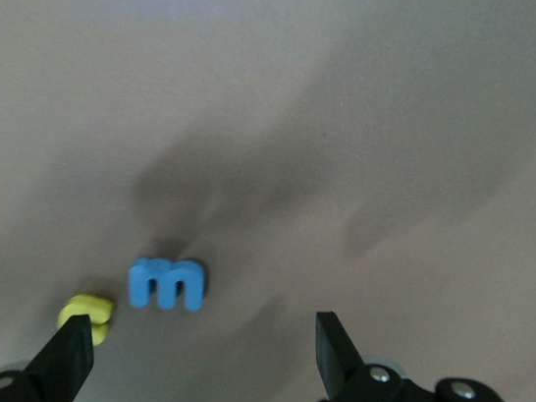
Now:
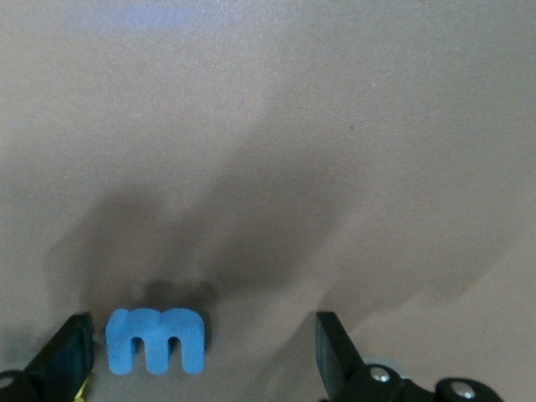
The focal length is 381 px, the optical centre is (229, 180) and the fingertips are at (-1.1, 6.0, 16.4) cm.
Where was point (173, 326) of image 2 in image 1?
[180, 273]
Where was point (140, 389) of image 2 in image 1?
[152, 321]
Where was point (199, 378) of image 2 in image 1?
[198, 316]
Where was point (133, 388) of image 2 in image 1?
[146, 320]
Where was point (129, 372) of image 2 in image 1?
[144, 305]
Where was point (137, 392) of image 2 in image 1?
[149, 324]
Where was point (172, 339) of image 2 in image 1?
[178, 283]
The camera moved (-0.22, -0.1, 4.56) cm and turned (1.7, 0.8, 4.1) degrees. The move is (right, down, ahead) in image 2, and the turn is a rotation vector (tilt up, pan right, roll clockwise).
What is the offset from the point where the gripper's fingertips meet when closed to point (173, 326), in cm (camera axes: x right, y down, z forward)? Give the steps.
Match in image 1: (180, 273)
Lens distortion: small
Without the rotation = (180, 273) rotated by (-1.7, -0.8, -4.1) degrees = (181, 289)
Disparity in y = 289 - 326 = -37 px
Pixels from centre = 289 - 180 = 109 px
Depth = (focal length * move down - pixels from centre * move ahead) / disparity = (381 * (-0.1) - 109 * 4.56) / (-37) = (-38.1 - 497.04) / (-37) = -535.14 / (-37) = 14.5 cm
Right of the camera = (x - centre x) * depth / focal length = (173 - 229) * 14.5 / 381 = -2.1 cm
Down from the camera = (y - centre y) * depth / focal length = (326 - 180) * 14.5 / 381 = 5.6 cm
From the fingertips = (right, down, depth) - fingertips = (-2.1, 5.6, 14.5) - (-1.1, 6.0, 16.4) = (-1.0, -0.4, -1.9) cm
Between the fingers? yes
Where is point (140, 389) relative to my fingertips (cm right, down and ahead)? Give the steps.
Match in image 1: (152, 321)
Lens distortion: small
Without the rotation = (152, 321) rotated by (-1.7, -0.8, -4.1) degrees = (156, 340)
Disparity in y = 340 - 389 = -49 px
Pixels from centre = 340 - 180 = 160 px
Depth = (focal length * move down - pixels from centre * move ahead) / disparity = (381 * (-0.1) - 160 * 4.56) / (-49) = (-38.1 - 729.6) / (-49) = -767.7 / (-49) = 15.7 cm
Right of the camera = (x - centre x) * depth / focal length = (140 - 229) * 15.7 / 381 = -3.7 cm
Down from the camera = (y - centre y) * depth / focal length = (389 - 180) * 15.7 / 381 = 8.6 cm
From the fingertips = (right, down, depth) - fingertips = (-3.7, 8.6, 15.7) - (-1.1, 6.0, 16.4) = (-2.6, 2.6, -0.7) cm
Between the fingers? no
